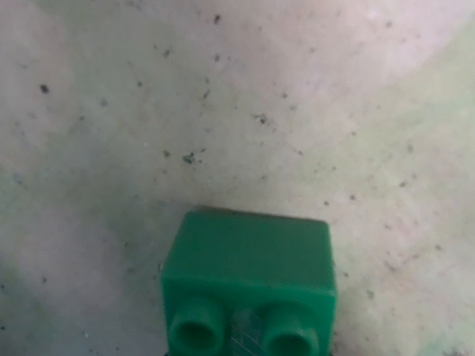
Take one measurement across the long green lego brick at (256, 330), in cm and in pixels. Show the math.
Real size ≈ 3.0 cm
Edges: (167, 330), (332, 330)
Size in pixels = 332 − 167 = 165 px
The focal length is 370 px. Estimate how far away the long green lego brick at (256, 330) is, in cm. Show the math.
Distance = focal length × real size ÷ size in pixels = 370 × 3.0 ÷ 165 = 6.7 cm
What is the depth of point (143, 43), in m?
0.068
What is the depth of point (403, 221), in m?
0.073
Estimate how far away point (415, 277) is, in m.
0.078
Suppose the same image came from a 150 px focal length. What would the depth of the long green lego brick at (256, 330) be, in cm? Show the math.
Distance = focal length × real size ÷ size in pixels = 150 × 3.0 ÷ 165 = 2.7 cm
